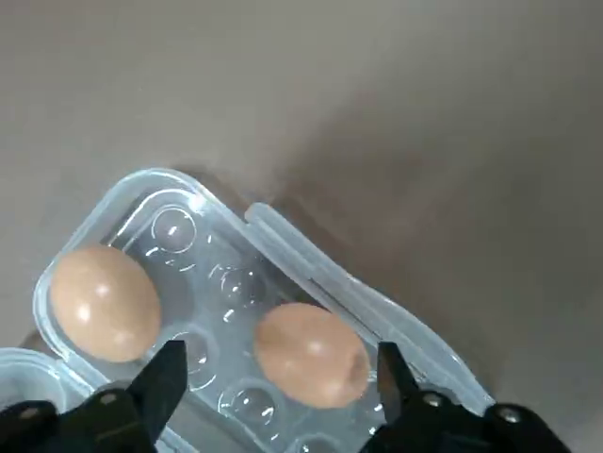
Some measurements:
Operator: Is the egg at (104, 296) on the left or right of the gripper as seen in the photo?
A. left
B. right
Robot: A.
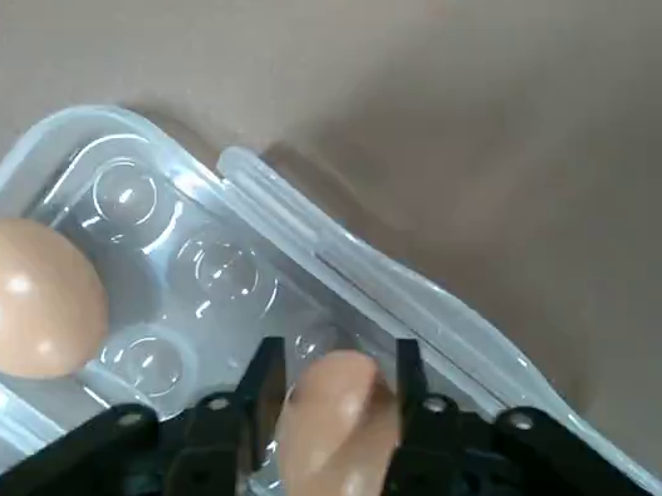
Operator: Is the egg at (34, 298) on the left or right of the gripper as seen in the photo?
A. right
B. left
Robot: B.
